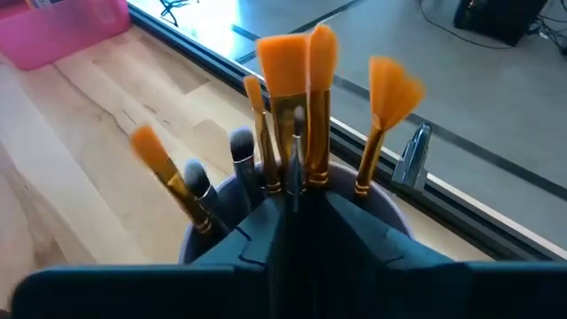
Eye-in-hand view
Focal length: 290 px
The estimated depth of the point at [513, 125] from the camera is 148.4 cm.
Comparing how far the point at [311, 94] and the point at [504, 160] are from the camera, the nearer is the point at [311, 94].
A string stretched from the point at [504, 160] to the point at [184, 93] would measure 152.7 cm.
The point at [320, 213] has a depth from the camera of 10.2 cm.
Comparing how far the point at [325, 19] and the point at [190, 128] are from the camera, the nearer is the point at [190, 128].
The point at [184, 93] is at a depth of 35.1 cm.
